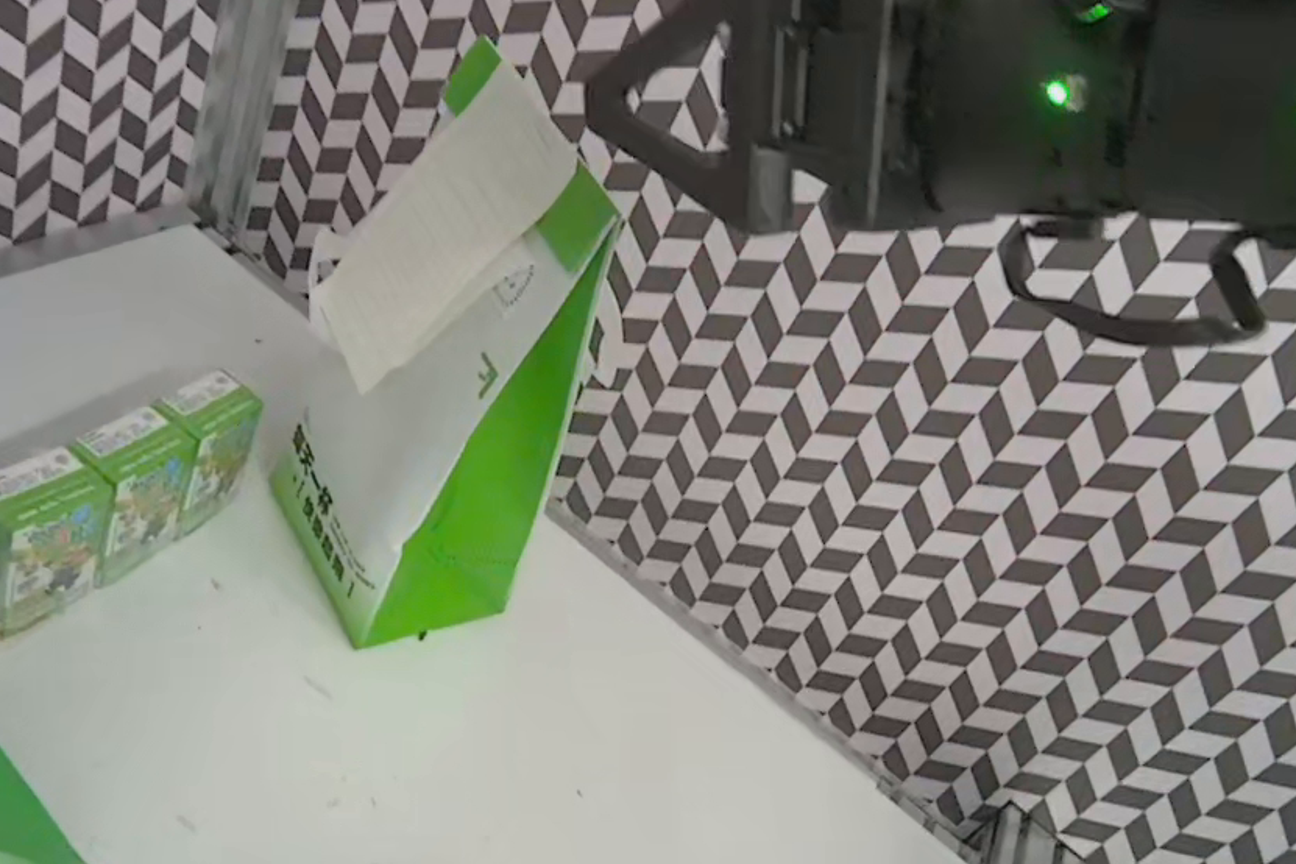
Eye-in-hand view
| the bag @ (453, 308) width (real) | 4.9 in |
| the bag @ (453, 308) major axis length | 11.0 in |
